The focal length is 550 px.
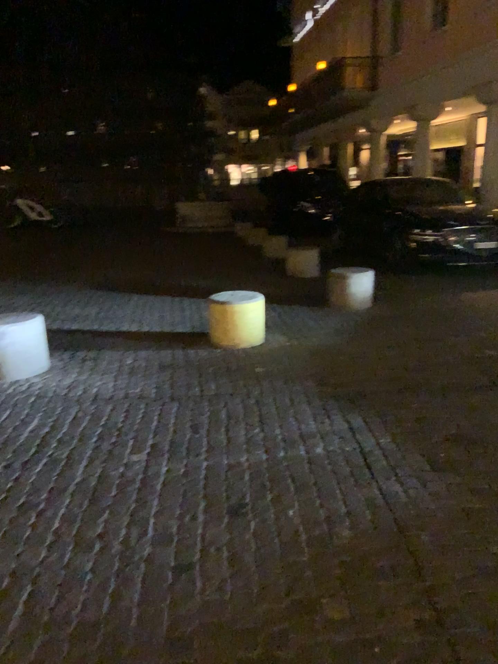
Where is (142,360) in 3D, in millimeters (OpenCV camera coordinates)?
(-864, 294, 4523)

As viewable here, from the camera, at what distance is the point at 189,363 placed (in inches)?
175

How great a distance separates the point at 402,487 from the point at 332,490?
0.33 metres

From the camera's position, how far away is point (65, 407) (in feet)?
11.8

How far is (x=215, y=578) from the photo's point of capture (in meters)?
2.01

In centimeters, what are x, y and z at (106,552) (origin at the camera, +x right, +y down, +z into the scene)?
(-55, 89, 215)

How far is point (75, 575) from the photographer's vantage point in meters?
2.03

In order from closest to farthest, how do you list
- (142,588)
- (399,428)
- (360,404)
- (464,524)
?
(142,588)
(464,524)
(399,428)
(360,404)

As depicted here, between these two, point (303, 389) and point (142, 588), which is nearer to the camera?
point (142, 588)

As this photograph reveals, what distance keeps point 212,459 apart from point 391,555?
1.08 m

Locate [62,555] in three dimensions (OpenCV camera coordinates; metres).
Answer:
(-0.72, 0.90, 2.14)

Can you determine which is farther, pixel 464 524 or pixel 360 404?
pixel 360 404

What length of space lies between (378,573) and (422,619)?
234 millimetres

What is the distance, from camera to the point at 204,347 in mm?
4820

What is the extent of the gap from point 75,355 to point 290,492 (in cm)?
275

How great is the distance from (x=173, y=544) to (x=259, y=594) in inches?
17.1

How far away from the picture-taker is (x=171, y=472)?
2748 millimetres

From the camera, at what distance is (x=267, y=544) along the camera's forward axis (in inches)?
86.1

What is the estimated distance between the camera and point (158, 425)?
3303 mm

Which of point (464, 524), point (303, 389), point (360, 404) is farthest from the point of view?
point (303, 389)

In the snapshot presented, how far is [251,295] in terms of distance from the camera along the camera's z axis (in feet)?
16.3

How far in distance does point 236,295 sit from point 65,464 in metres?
2.49
